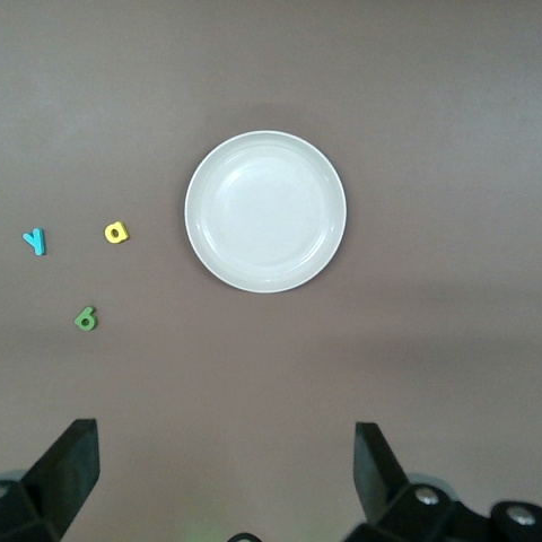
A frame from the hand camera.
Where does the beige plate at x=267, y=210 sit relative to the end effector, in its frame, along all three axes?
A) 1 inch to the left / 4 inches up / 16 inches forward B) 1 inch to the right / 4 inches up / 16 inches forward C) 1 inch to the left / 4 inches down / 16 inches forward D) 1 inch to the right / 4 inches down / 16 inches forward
B) 1 inch to the right / 4 inches up / 16 inches forward
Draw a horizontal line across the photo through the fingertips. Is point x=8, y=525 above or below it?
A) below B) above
A) below
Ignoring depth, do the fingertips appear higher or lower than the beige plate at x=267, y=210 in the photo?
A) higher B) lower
B) lower
